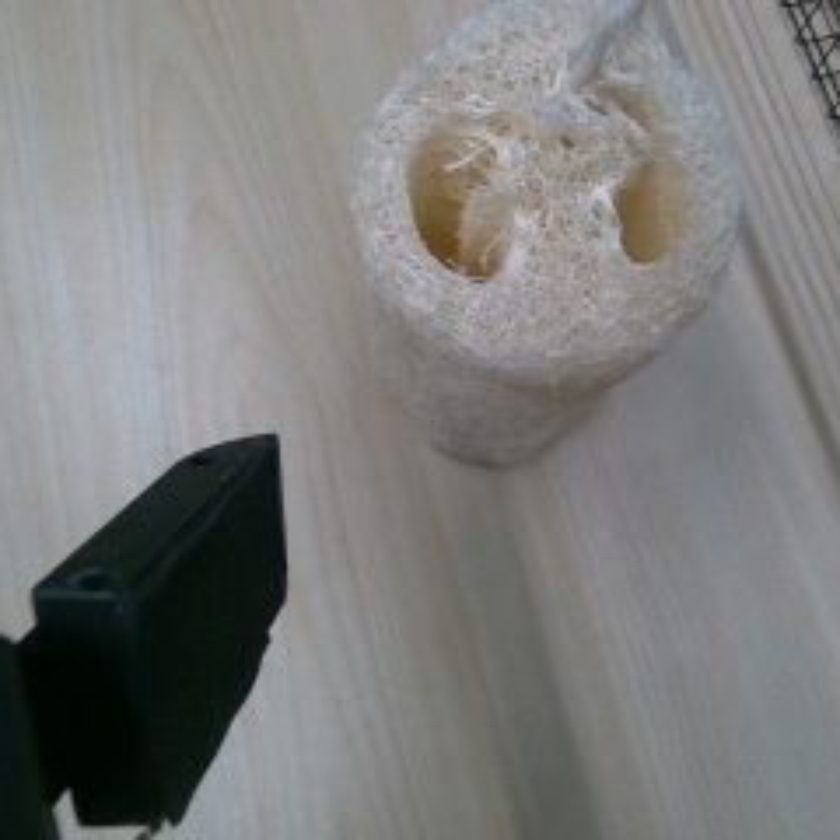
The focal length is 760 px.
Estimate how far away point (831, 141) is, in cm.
21.4
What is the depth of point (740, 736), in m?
0.177
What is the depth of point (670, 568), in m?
0.184
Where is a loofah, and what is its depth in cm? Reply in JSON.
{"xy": [547, 204], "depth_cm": 11.9}
